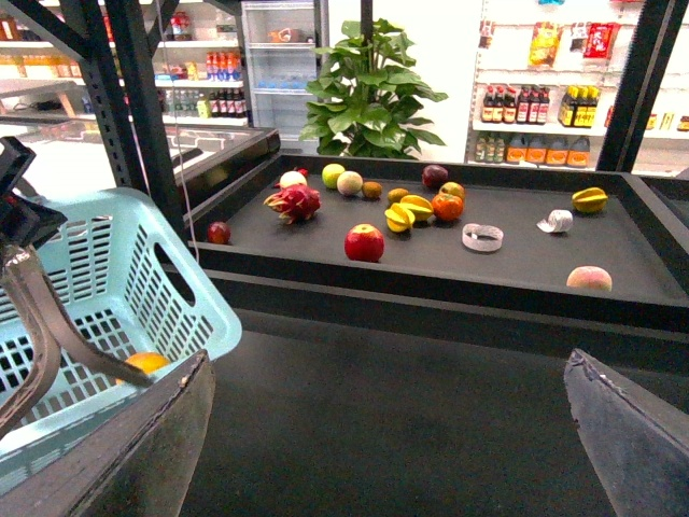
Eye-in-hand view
(1) For this image, is the spot at (619, 409) less than 6 centimetres away from the camera? Reply YES or NO.
Solution: NO
(2) Can you tell me whether the spot at (231, 248) or the dark table at (377, 367) is closer to the camera?
Solution: the dark table at (377, 367)
(3) what's the real distance the spot at (367, 251) to the dark table at (377, 367)
Give it in centimetres.
Solution: 34 centimetres
(4) I want to know how far the spot at (623, 415) is from the camera. Give it in centimetres.
Solution: 8 centimetres
(5) distance from the spot at (623, 415) to the spot at (231, 248) (centimetres)?
Solution: 90 centimetres
(6) Depth reading at the spot at (483, 450) (centimetres)?
Solution: 58 centimetres
